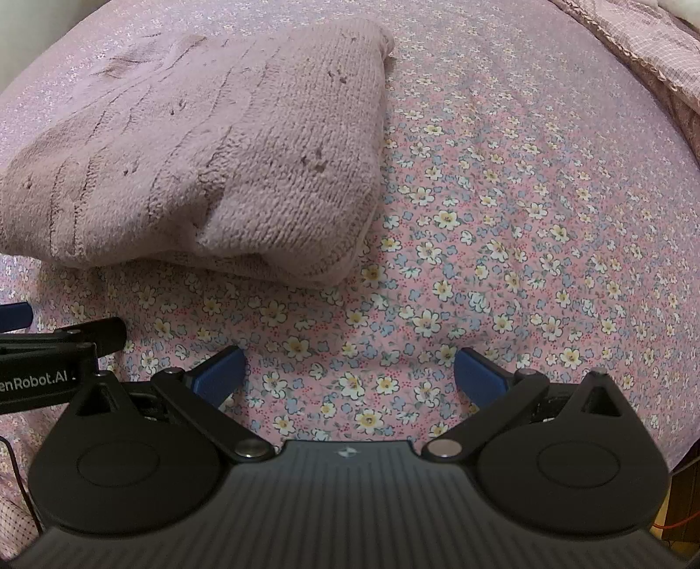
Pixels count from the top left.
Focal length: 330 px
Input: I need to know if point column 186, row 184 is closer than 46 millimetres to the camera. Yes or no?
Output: No.
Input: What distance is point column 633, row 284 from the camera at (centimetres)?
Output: That's 16.8 centimetres.
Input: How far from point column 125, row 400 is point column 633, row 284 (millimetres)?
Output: About 276 millimetres, straight-line.
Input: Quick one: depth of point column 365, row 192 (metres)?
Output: I'd say 0.129 metres.
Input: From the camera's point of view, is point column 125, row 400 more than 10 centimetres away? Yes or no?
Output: No.
